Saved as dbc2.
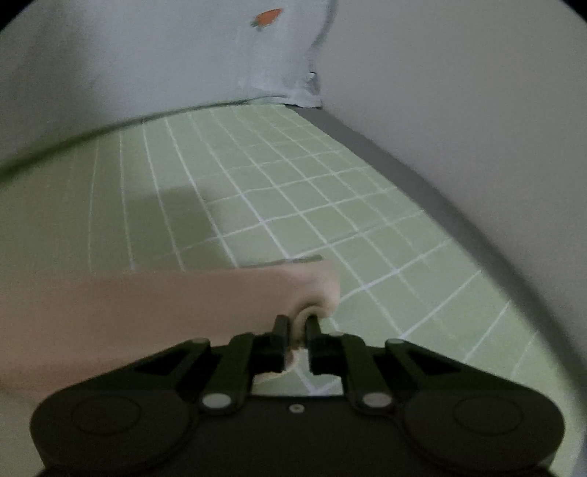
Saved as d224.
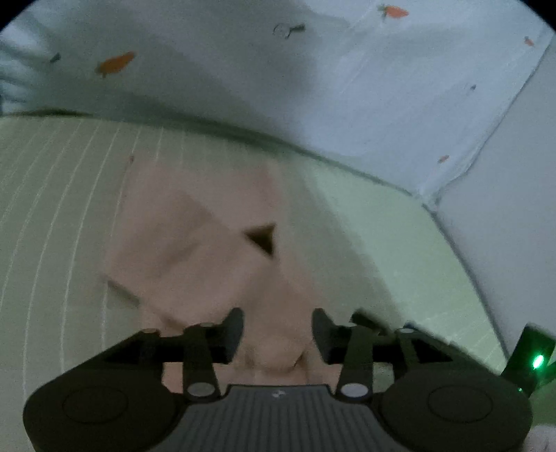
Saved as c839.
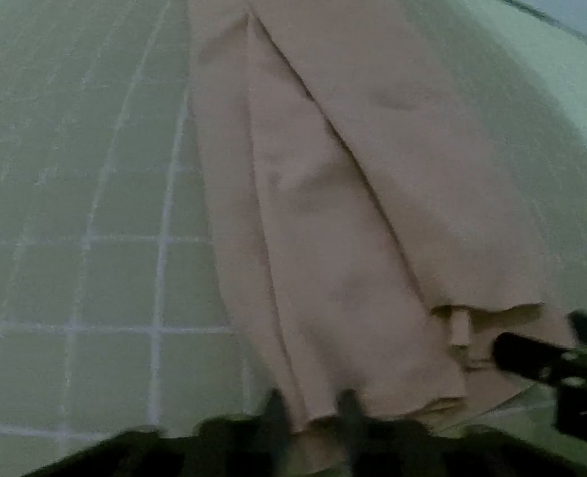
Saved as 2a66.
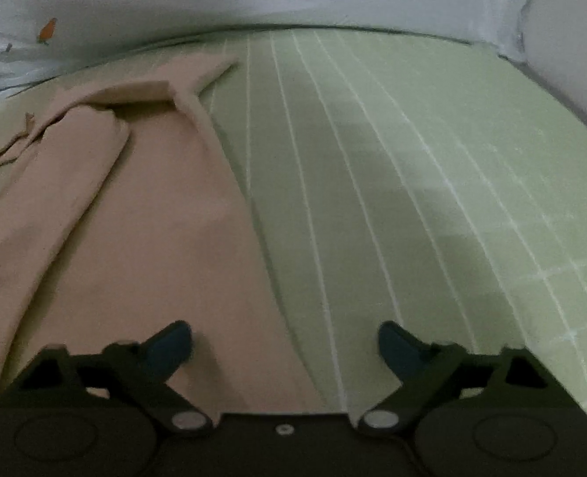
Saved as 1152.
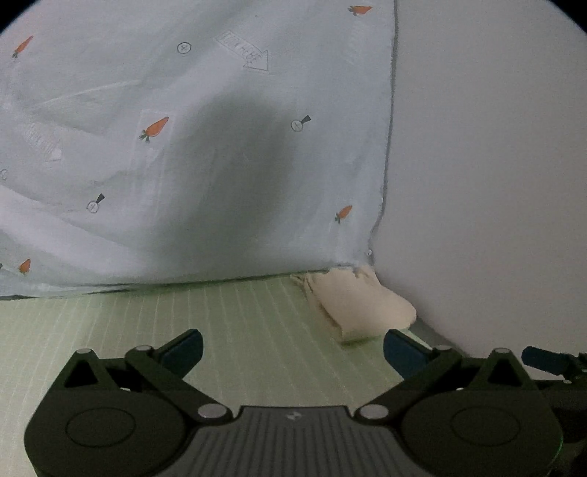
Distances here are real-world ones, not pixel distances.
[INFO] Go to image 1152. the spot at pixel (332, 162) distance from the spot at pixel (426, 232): 27.8 centimetres
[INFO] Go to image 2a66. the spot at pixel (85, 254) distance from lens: 19.2 centimetres
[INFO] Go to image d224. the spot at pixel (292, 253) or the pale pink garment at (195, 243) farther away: the spot at pixel (292, 253)
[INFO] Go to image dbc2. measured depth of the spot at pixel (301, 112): 42.0 centimetres
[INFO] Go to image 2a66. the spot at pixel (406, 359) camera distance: 10.7 centimetres
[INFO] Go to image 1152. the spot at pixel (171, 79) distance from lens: 41.8 centimetres
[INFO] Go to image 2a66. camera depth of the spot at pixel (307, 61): 40.2 centimetres
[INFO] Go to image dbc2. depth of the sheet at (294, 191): 25.9 centimetres
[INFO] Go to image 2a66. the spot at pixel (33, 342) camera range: 14.6 centimetres
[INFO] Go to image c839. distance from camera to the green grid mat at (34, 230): 17.0 centimetres
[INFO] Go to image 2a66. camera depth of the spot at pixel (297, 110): 30.4 centimetres
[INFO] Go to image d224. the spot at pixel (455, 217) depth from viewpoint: 70.5 centimetres
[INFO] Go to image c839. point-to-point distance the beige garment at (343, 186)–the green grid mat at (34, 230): 15.4 centimetres
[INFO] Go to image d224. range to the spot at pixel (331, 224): 40.1 centimetres
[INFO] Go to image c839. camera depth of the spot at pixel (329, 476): 13.1 centimetres
